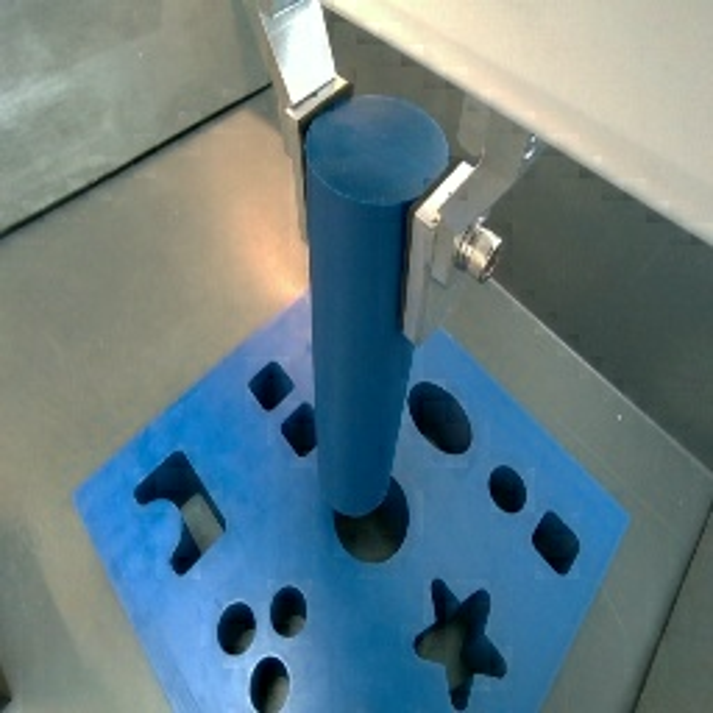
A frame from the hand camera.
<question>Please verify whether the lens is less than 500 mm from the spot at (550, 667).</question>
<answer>Yes</answer>
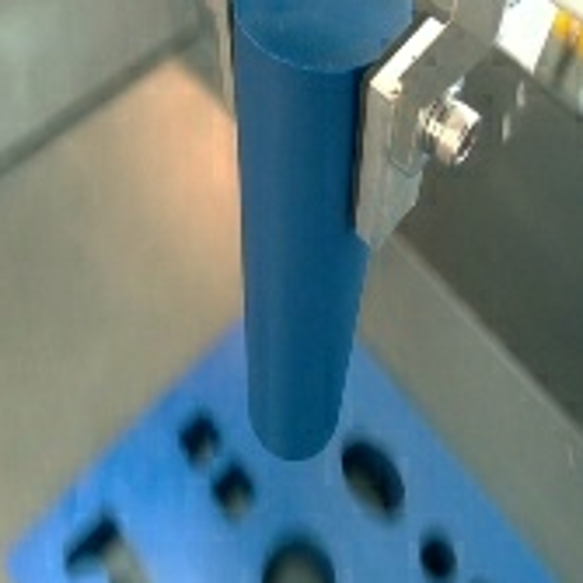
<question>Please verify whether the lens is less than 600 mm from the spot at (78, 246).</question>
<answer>Yes</answer>
